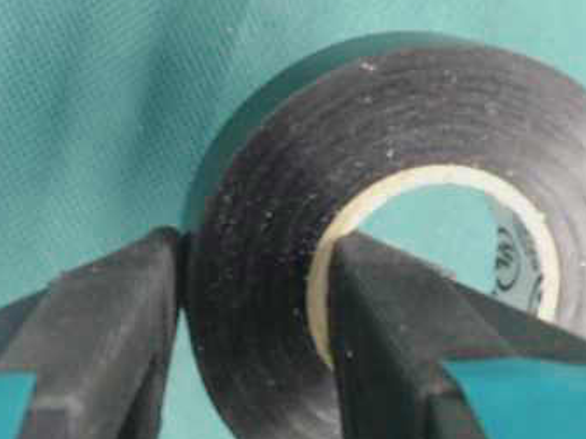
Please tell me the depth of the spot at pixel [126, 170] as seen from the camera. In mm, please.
The depth is 213 mm.
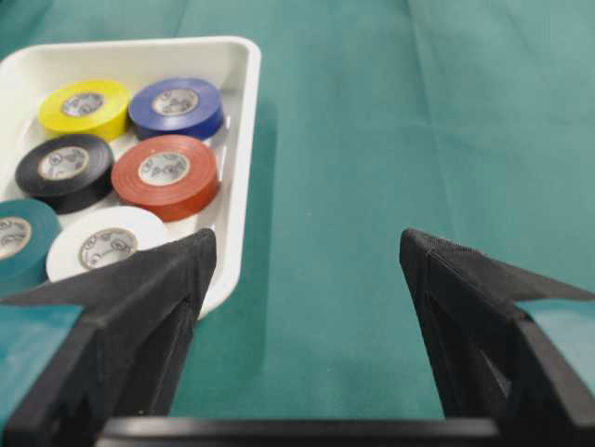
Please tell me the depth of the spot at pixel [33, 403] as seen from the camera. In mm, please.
The depth is 90 mm.
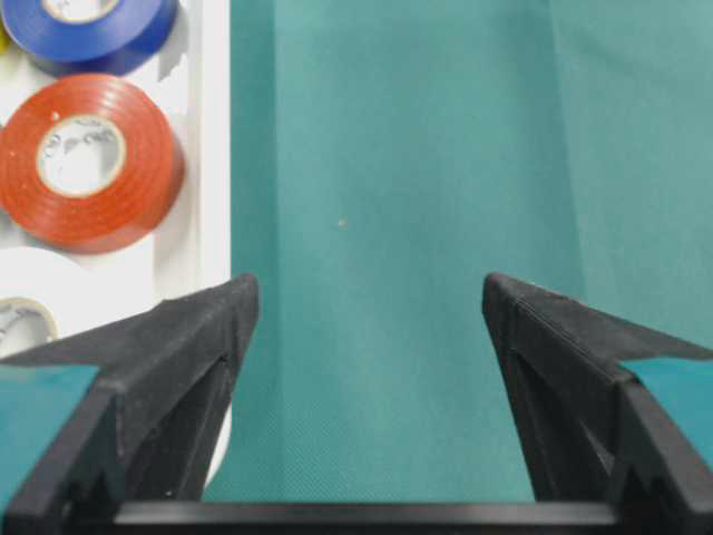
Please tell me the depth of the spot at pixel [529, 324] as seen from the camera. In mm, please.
The depth is 128 mm.
